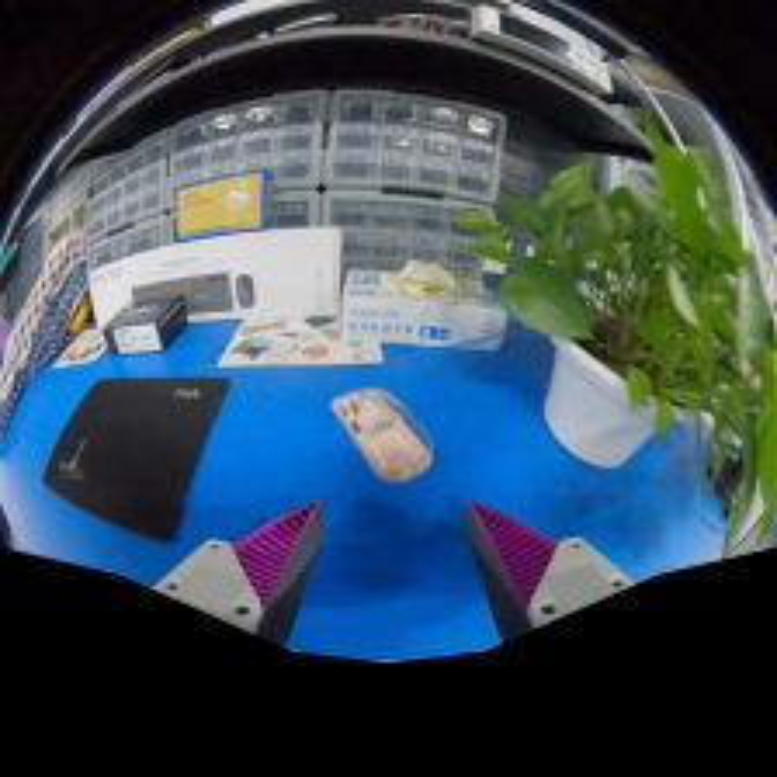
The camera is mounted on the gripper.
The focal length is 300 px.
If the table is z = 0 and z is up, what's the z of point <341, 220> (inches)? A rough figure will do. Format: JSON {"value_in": 6}
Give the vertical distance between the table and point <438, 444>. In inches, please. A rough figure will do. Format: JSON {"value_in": 0}
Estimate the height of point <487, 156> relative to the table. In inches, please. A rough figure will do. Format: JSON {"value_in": 11}
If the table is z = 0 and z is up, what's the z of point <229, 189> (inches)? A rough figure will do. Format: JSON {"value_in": 8}
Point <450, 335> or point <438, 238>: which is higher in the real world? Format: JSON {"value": "point <438, 238>"}
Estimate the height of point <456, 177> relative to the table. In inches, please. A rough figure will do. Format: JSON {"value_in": 9}
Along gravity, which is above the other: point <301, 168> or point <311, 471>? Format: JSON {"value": "point <301, 168>"}
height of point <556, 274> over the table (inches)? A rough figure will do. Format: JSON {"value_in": 6}
